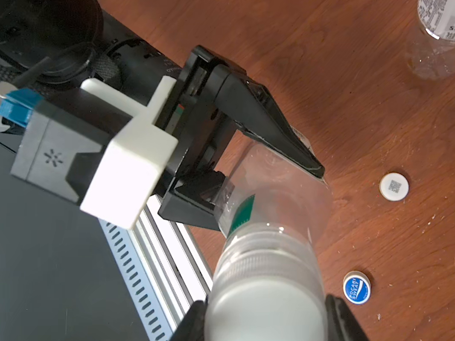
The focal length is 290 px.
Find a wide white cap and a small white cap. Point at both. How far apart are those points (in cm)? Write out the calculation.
Wide white cap: at (264, 322), depth ≈ 8.2 cm
Small white cap: at (392, 184), depth ≈ 33.0 cm
Offset across the image ≈ 14.4 cm
Depth offset = 33.0 - 8.2 = 24.8 cm
Straight-line distance = sqrt(offset across the image^2 + depth offset^2) = sqrt(14.4^2 + 24.8^2) = 28.7 cm
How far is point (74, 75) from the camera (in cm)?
17.0
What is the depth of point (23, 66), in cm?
15.4
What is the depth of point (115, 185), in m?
0.103
